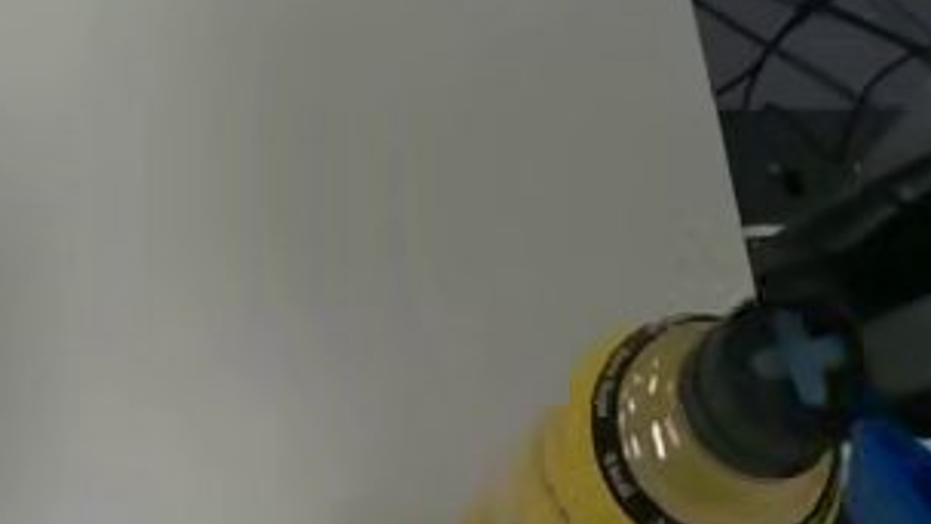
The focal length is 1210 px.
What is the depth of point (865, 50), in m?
1.496
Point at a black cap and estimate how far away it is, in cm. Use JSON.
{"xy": [761, 393], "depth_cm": 21.5}
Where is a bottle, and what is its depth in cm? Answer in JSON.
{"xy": [666, 482], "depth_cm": 23.9}
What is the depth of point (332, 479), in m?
0.403
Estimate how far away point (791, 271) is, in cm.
84.3
